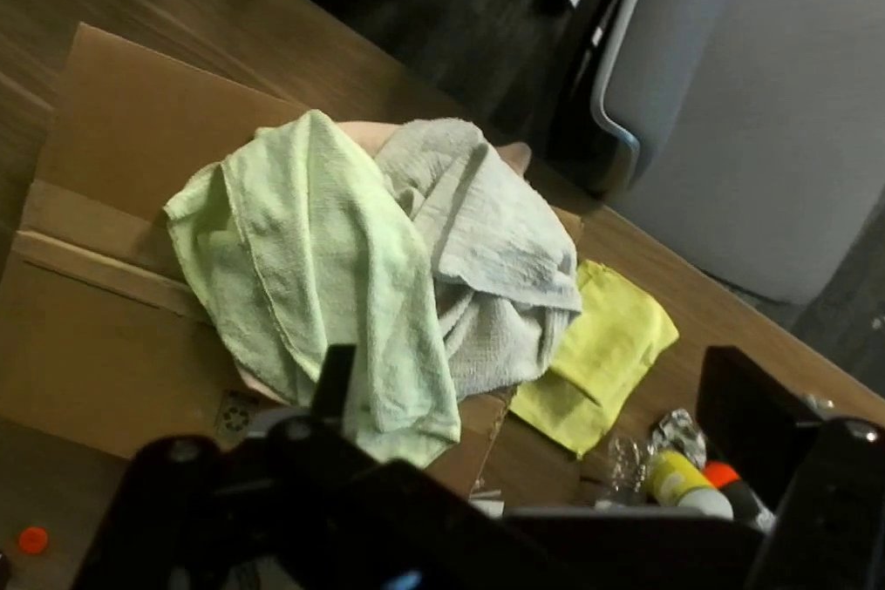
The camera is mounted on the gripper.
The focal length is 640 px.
If you measured the whitish-grey cloth at (504, 225) with a tape, what would you get along its longest side (centimeters)? Digits only.

23.5

Say how far the pale green cloth at (338, 268) is from the whitish-grey cloth at (504, 225). Report lengths in centimeters. Digits only.

13.1

